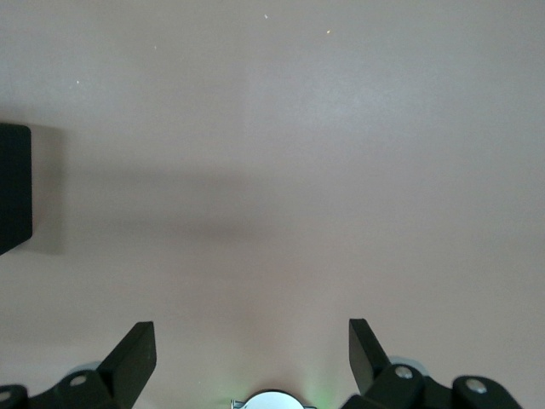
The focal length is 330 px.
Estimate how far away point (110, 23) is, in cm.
56.4
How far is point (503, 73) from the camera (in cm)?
56.1
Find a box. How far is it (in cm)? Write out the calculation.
Pixel: (13, 189)
Edges: (16, 124), (16, 245)
Span in pixels = 245 − 124 = 121 px
True span ≈ 22.6 cm
Depth = focal length × true span ÷ span in pixels = 330 × 22.6 ÷ 121 = 61.6 cm
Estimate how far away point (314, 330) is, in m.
0.685
